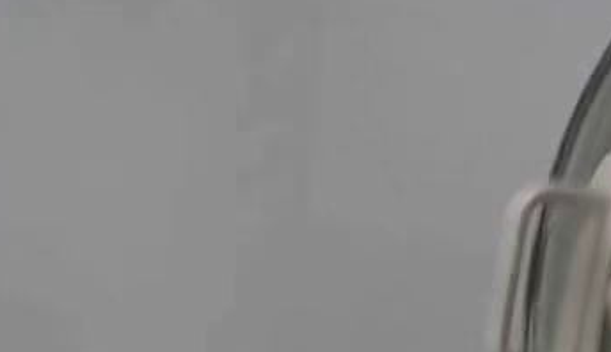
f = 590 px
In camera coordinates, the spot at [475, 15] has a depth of 0.56 m.
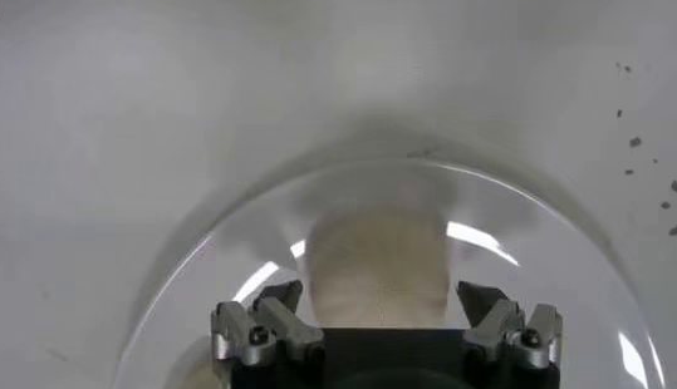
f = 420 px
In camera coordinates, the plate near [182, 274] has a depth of 0.23 m.
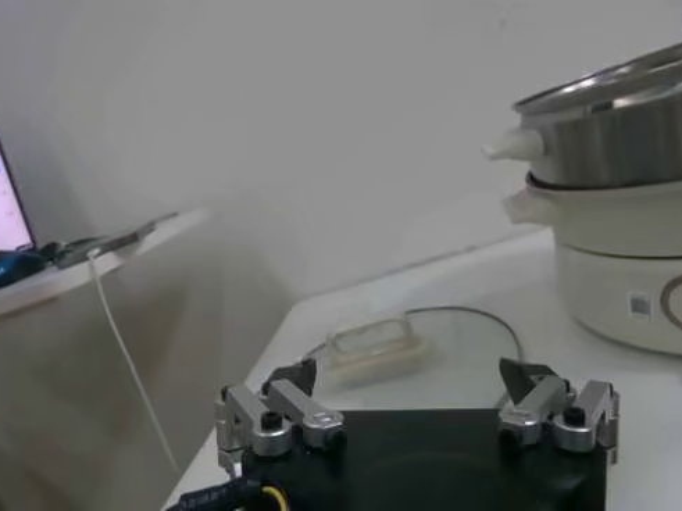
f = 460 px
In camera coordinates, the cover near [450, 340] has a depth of 0.49 m.
